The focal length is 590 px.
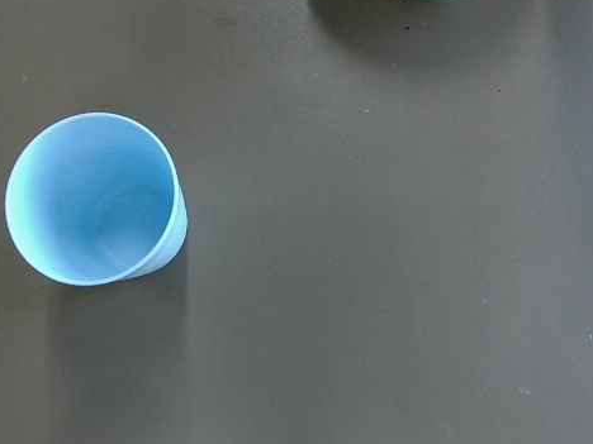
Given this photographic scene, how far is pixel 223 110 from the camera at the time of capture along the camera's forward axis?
34.4cm

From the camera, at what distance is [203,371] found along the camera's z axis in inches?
12.54

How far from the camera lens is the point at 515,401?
318mm

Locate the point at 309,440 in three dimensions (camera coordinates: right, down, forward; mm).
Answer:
(7, 115, 313)

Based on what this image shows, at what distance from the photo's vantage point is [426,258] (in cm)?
33.1

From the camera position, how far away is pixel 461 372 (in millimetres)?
320

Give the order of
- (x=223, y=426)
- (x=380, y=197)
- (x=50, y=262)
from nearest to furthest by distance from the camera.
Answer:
(x=50, y=262) < (x=223, y=426) < (x=380, y=197)

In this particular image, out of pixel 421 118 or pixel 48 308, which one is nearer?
pixel 48 308

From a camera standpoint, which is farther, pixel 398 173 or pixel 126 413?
pixel 398 173

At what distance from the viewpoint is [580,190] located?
1.111 feet

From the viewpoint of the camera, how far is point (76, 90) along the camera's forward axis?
1.134ft

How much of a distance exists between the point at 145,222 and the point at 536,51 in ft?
0.822

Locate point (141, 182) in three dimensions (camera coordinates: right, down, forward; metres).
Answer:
(-0.088, -0.022, 0.328)

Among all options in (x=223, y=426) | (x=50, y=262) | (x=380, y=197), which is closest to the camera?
(x=50, y=262)

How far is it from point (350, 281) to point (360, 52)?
137 millimetres

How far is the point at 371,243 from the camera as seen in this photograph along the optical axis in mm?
332

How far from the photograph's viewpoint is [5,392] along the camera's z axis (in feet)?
1.032

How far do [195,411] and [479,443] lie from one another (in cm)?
14.9

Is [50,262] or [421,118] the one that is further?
[421,118]

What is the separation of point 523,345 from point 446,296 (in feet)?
0.154

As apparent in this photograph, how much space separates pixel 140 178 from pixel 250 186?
2.46 inches

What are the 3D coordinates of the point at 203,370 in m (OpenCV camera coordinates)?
(-0.051, 0.081, 0.319)

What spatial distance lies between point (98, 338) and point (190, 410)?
0.212ft
